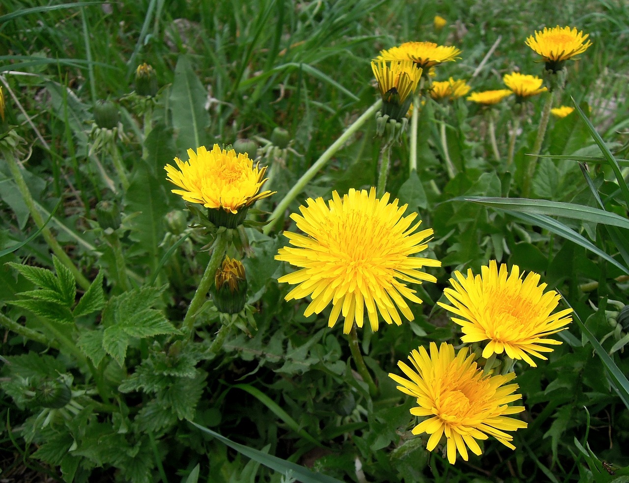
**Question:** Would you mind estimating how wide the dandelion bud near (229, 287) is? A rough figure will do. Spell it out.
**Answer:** One centimetre

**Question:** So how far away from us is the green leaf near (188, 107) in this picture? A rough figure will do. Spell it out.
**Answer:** Thirty centimetres

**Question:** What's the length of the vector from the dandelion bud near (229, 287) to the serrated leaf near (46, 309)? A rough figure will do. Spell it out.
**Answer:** Six centimetres

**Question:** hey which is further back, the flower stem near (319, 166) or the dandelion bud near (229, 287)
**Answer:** The flower stem

